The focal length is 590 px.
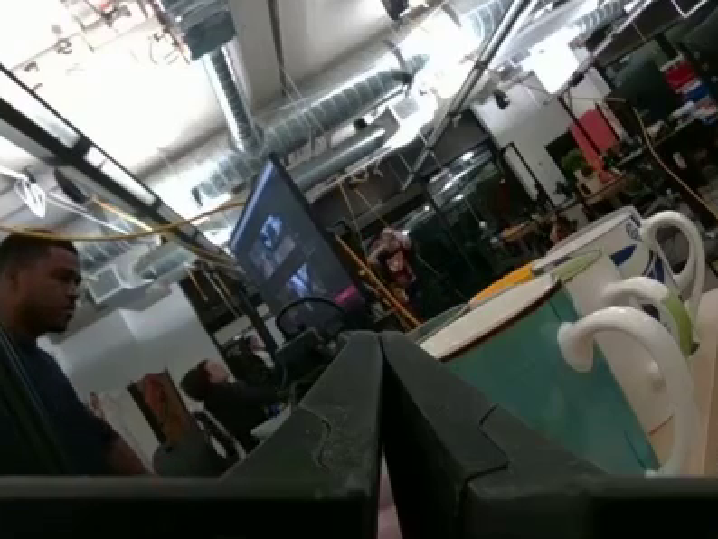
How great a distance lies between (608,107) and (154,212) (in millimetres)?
3492

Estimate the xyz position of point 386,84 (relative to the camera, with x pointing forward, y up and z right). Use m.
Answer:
(4.770, 1.518, 0.214)

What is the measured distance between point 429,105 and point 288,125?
1404mm

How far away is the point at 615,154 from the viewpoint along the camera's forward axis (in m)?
4.56

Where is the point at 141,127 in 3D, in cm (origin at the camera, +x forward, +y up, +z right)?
(362.2, 90.2, -138.3)

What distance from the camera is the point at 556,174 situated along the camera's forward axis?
16.299 feet

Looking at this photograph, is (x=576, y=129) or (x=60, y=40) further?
(x=576, y=129)

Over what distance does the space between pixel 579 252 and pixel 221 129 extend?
4.23 m

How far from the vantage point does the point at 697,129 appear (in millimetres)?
4146

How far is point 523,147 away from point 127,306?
3.58 metres

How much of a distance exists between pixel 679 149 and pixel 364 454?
491.3cm

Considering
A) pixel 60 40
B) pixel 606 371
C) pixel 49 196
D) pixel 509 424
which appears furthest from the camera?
pixel 49 196

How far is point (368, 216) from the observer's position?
5.08 m

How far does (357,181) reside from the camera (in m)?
5.11

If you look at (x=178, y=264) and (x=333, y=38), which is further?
(x=178, y=264)

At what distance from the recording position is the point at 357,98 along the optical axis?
15.507ft

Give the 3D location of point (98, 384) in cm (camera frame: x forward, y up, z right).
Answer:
(456.1, -91.3, -207.5)

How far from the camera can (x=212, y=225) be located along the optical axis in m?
4.54

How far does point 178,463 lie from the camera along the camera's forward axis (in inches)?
132.77

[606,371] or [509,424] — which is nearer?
[509,424]

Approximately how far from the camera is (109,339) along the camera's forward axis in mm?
4648

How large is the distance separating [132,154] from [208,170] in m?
0.60

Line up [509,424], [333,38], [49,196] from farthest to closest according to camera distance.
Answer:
[333,38]
[49,196]
[509,424]
